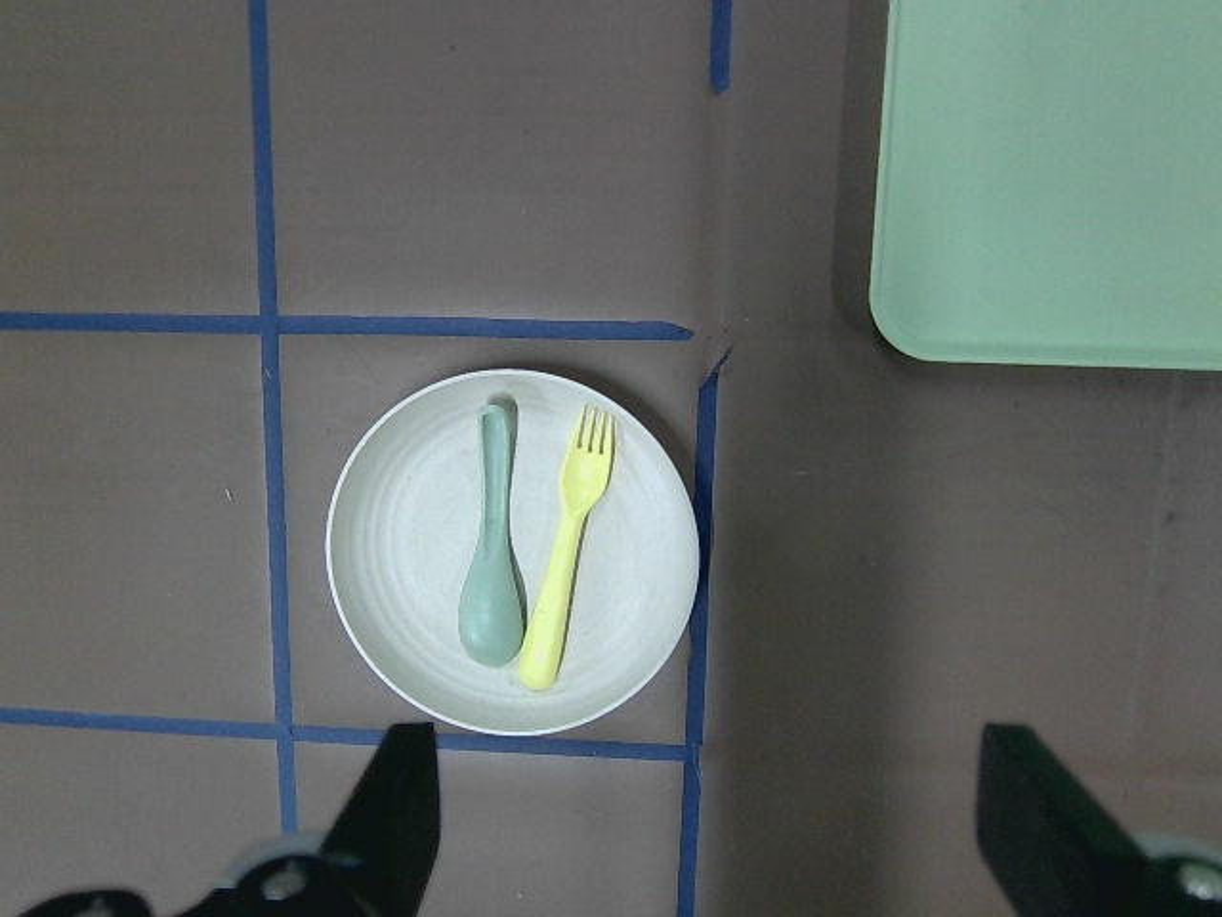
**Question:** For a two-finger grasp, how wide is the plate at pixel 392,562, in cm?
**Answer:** Roughly 20.3 cm

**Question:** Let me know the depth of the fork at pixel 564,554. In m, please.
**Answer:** Roughly 0.485 m

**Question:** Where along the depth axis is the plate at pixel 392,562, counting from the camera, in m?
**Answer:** Roughly 0.503 m

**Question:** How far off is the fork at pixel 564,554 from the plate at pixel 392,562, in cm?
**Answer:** Roughly 10.0 cm

